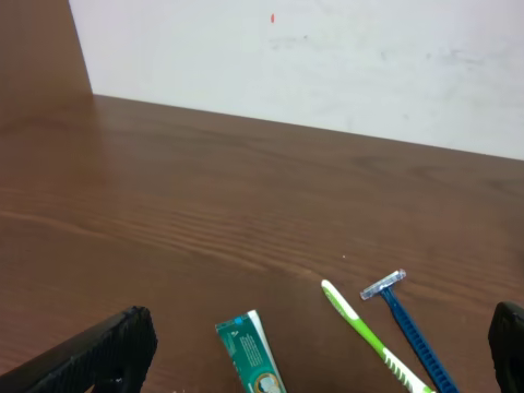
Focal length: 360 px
With respect to the green toothpaste tube, does a rightward slide of the gripper in the camera image move it toward it or away from it? Answer: Away from it.
If the arm jogs its gripper a bit to the left in the camera image, does that move it toward or away from the green toothpaste tube? Answer: Toward.
